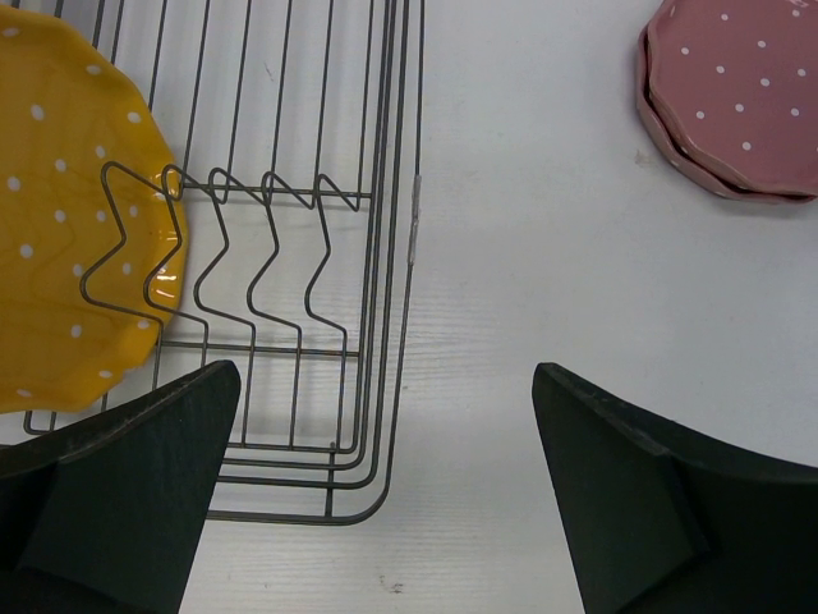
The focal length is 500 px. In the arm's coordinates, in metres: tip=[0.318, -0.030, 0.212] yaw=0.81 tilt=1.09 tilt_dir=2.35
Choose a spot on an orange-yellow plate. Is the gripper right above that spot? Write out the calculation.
Orange-yellow plate: at (64, 218)
Going straight down, the gripper lands at: (378, 398)
Error right in the picture ≈ -0.170 m
Error up in the picture ≈ 0.090 m
Picture right, in the arm's axes = (cos(yaw), sin(yaw)) = (cos(0.81), sin(0.81)) = (0.689, 0.724)
Picture up, in the arm's axes = (-sin(yaw), cos(yaw)) = (-0.724, 0.689)
Move = error right * picture right + error up * picture up = -0.170 * (0.689, 0.724) + 0.090 * (-0.724, 0.689) = (-0.182, -0.061) m
New position = tip + move = (0.318, -0.030) + (-0.182, -0.061) = (0.136, -0.091) m
Length of the move = sqrt((-0.182)^2 + (-0.061)^2) = 0.192 m
Lined up (within 0.02 m)? 0.192 >= 0.02, so no
